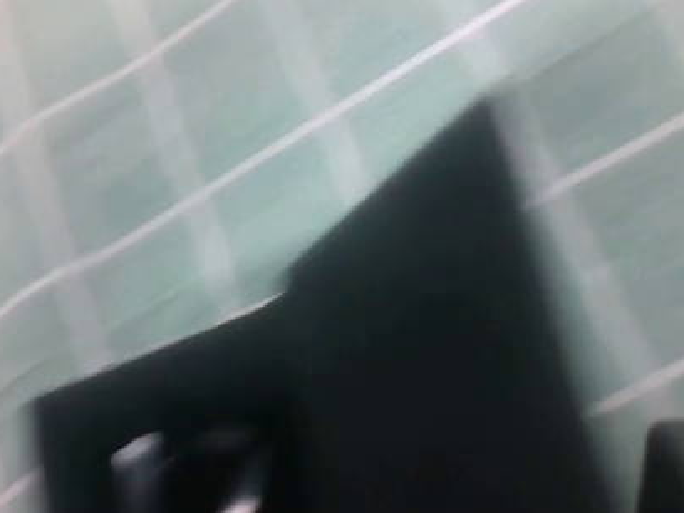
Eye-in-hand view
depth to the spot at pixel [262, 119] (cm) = 26.9
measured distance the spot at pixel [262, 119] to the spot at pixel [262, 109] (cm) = 0.3
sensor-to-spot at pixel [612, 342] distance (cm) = 21.6
